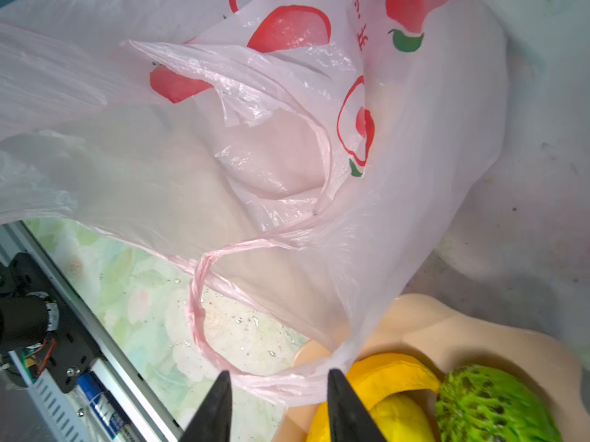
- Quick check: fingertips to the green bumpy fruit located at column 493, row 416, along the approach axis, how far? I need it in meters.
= 0.039
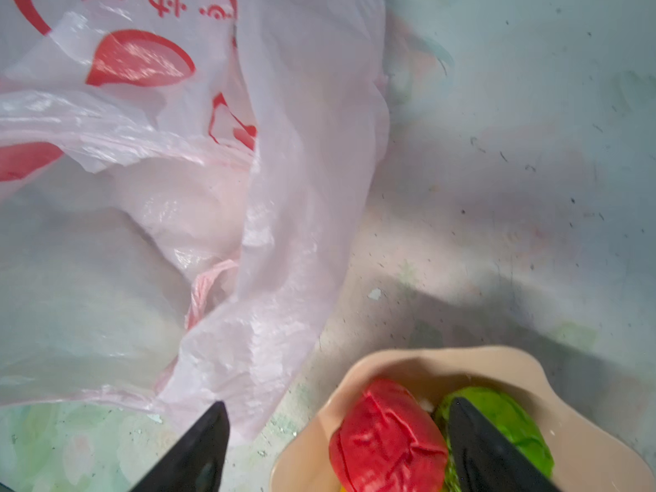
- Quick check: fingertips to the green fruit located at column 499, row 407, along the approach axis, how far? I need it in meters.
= 0.061
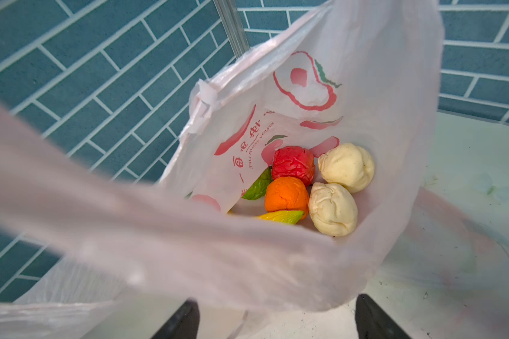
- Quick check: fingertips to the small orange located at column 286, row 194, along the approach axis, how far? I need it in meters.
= 0.180
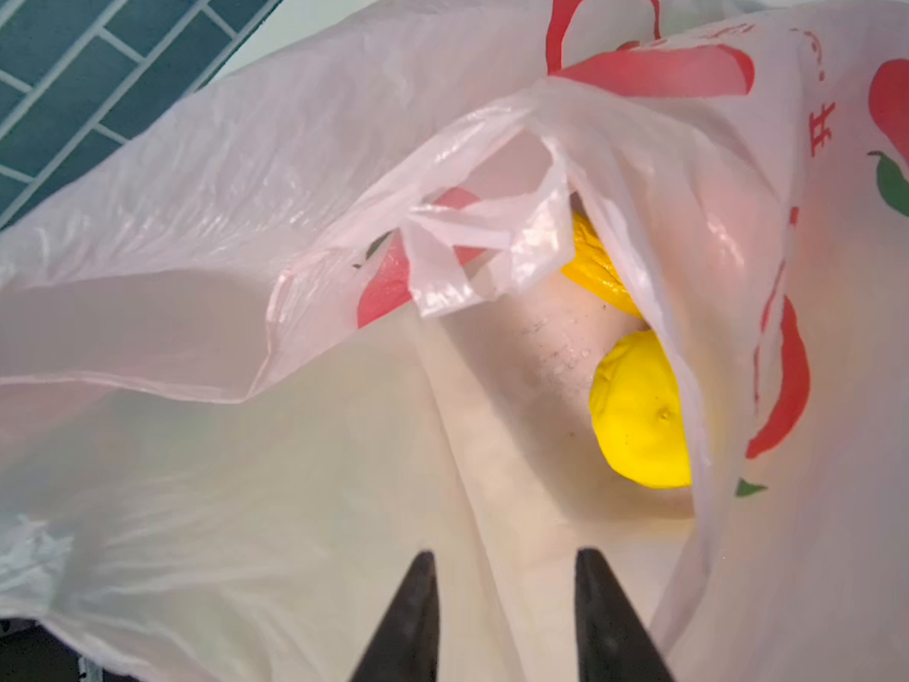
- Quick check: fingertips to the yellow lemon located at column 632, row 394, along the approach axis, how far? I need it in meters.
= 0.107
